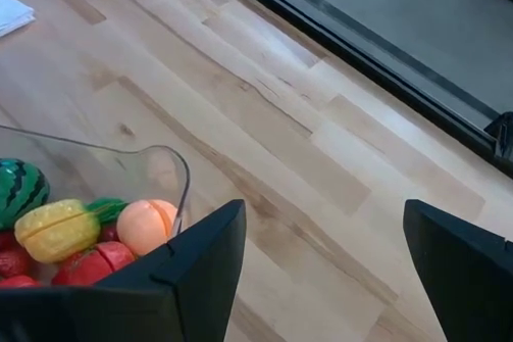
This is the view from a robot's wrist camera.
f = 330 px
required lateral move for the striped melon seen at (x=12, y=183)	left
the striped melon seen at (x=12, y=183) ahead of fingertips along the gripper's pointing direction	14.5 cm
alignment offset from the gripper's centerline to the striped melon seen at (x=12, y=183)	left by 24.5 cm, down by 5.7 cm
